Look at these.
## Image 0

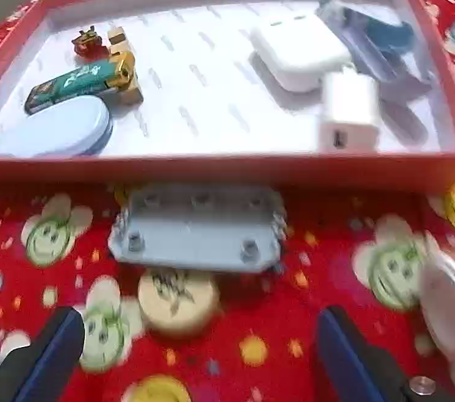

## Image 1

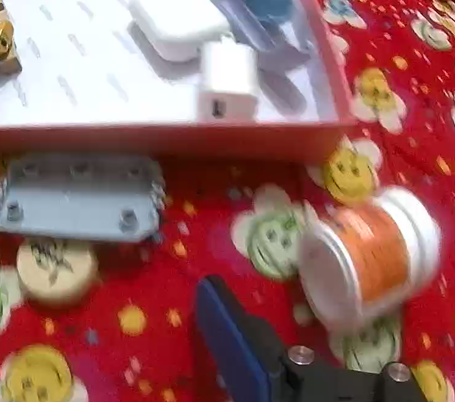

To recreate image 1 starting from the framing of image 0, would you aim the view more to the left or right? right
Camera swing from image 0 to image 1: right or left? right
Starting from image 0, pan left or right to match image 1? right
